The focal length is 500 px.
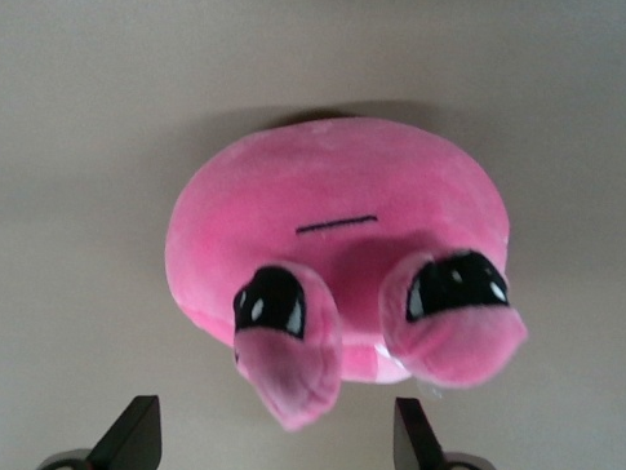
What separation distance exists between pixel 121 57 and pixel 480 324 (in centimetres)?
25.5

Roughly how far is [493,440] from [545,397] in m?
0.069

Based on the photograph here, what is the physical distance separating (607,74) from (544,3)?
0.210 ft

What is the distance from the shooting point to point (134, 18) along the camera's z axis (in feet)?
0.949

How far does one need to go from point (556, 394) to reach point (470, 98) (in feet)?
0.964

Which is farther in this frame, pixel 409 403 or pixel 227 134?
pixel 227 134

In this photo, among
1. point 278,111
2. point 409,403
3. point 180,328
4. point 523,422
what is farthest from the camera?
point 523,422

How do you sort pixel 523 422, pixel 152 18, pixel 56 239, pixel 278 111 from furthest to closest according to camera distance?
pixel 523 422 > pixel 56 239 > pixel 278 111 > pixel 152 18

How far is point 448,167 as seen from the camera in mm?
242

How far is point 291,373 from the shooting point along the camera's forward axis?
167mm

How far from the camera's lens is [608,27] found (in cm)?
30.2

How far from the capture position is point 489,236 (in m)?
0.238

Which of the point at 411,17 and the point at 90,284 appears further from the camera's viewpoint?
the point at 90,284

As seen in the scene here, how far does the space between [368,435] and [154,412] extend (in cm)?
36.4

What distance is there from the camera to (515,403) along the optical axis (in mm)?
456

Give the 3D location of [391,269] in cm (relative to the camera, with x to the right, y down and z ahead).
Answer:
(3.2, 1.4, 20.1)

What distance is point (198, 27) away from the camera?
29.3cm

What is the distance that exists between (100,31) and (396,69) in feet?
0.583

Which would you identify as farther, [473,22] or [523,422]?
[523,422]

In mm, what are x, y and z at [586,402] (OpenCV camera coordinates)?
(254, 155, 460)

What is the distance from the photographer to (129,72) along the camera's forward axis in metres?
0.304

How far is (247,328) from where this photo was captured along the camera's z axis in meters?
0.177

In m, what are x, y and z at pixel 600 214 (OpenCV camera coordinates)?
(0.209, -0.014, 0.364)
